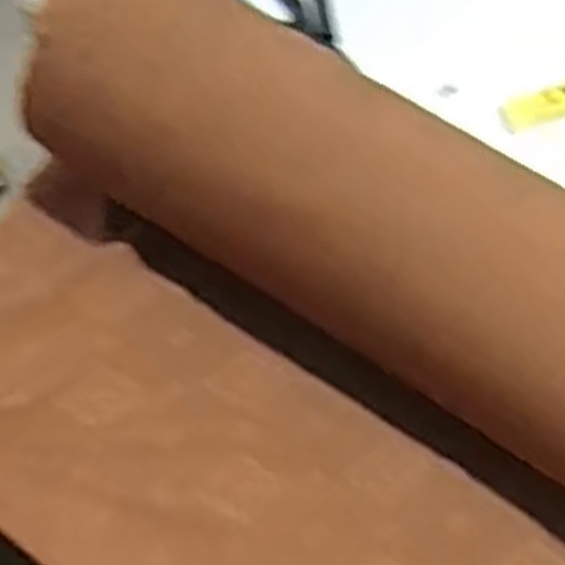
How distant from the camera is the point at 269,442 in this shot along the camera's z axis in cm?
56.0

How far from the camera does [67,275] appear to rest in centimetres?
61.0

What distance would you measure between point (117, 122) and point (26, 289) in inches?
4.43

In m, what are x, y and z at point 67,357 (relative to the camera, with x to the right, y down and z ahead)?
(-0.112, 0.040, 0.581)

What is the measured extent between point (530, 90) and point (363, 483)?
0.281 m

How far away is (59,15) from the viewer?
0.578m

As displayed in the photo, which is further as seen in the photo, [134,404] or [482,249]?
[134,404]

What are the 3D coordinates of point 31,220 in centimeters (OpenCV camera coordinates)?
(-14.2, -3.4, 63.8)

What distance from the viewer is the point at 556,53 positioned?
2.224 ft

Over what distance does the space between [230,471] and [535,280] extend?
0.182m

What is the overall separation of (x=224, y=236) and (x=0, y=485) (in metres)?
0.162

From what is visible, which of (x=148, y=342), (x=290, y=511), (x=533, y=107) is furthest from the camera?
(x=533, y=107)

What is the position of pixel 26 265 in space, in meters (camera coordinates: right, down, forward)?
(-0.139, -0.009, 0.613)

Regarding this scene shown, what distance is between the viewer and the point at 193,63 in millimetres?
544

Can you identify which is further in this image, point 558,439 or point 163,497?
point 163,497

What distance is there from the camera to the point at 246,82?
21.22 inches

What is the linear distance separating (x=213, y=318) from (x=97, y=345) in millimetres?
63

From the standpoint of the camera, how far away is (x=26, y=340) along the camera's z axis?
58.7cm

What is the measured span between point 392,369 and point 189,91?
0.167m

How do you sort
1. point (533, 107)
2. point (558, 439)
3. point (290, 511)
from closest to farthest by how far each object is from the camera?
1. point (558, 439)
2. point (290, 511)
3. point (533, 107)

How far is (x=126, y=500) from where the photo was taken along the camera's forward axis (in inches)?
21.25

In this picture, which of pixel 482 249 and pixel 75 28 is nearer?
pixel 482 249

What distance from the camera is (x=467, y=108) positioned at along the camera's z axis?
0.670 m
